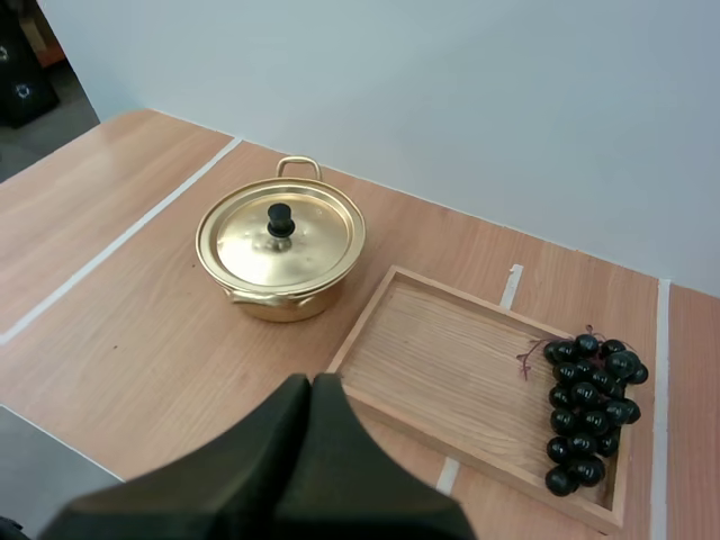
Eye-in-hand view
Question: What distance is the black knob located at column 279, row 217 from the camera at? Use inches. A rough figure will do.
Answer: 17

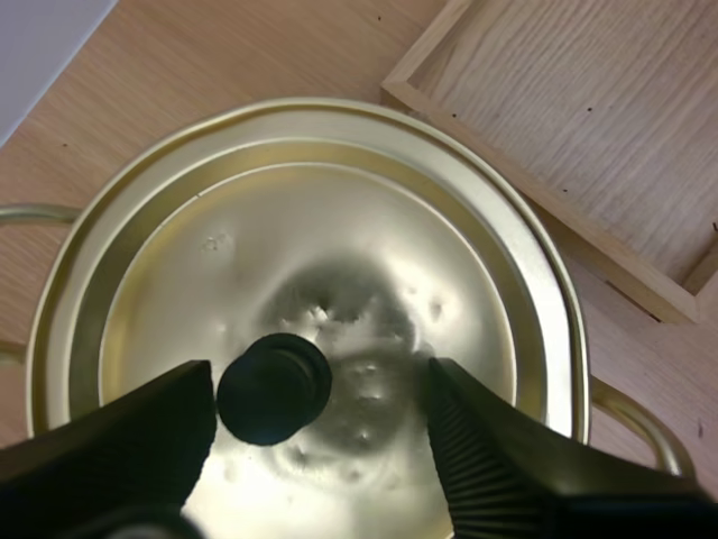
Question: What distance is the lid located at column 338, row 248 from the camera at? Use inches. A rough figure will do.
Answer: 5

